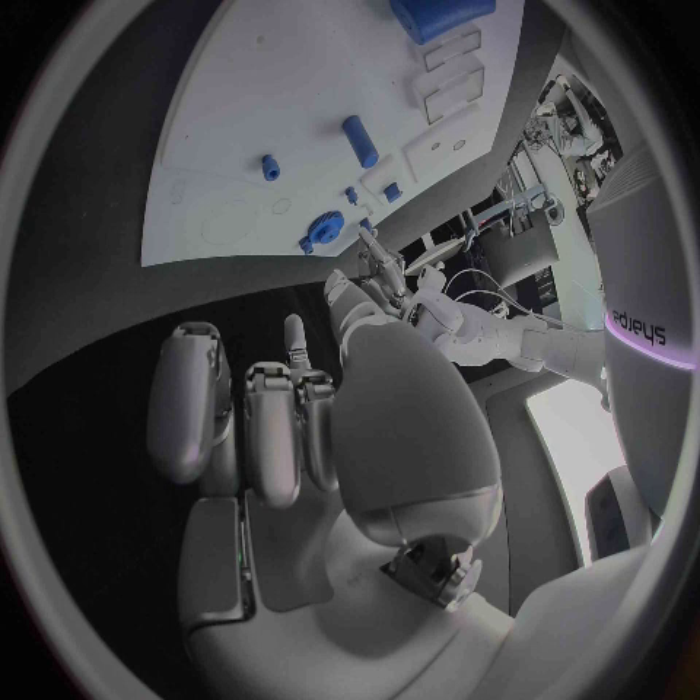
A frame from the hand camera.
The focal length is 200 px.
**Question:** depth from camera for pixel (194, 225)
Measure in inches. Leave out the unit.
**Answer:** 6

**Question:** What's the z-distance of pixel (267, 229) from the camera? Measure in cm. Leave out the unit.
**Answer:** 23

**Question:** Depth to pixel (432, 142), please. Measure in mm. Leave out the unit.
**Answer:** 182

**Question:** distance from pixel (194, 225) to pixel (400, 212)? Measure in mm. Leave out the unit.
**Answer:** 403

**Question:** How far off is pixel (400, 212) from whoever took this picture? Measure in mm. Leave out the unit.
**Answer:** 397

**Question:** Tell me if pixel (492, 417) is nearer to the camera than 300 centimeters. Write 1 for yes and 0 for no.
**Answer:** 1

